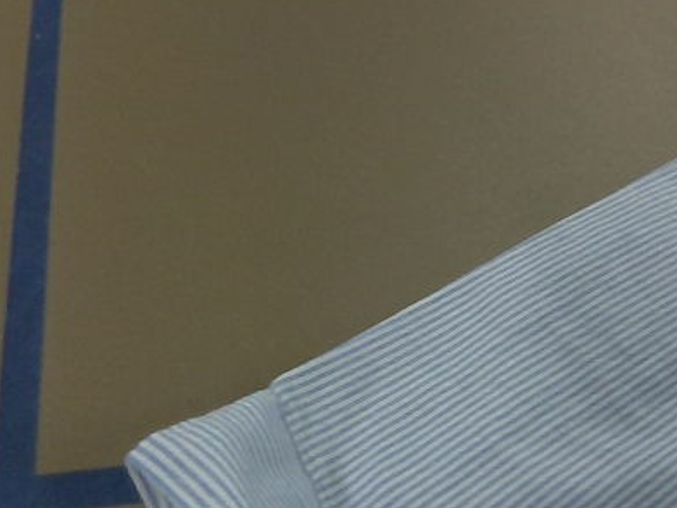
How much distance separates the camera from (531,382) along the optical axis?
0.22 m

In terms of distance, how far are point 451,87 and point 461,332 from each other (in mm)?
105

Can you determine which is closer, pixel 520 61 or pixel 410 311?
pixel 410 311

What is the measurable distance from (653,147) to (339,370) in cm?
15.1

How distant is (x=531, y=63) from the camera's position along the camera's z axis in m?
0.30

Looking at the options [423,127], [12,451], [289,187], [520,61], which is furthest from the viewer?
[520,61]

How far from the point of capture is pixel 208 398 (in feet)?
0.69

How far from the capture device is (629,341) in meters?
0.23

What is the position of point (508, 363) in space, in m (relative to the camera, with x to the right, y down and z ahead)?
(0.047, 0.030, 0.220)

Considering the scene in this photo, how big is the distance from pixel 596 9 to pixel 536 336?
16.8 centimetres

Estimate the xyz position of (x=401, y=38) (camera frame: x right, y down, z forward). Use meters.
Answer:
(0.024, -0.080, 0.305)

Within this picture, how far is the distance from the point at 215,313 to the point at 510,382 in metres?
0.08

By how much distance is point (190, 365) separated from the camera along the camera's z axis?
214 millimetres

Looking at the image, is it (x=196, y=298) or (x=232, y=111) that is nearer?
(x=196, y=298)

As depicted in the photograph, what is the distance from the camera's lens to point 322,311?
22.9cm

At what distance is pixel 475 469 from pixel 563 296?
0.07 meters

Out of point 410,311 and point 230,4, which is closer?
point 410,311

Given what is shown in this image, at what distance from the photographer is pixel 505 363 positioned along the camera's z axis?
21.9 centimetres

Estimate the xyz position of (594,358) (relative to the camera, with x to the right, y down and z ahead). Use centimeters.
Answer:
(7.3, 3.0, 22.5)

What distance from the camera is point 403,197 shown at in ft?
0.85

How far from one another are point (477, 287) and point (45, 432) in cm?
12.5

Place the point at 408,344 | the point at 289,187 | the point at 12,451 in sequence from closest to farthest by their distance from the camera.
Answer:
the point at 12,451, the point at 408,344, the point at 289,187

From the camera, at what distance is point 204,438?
0.17m
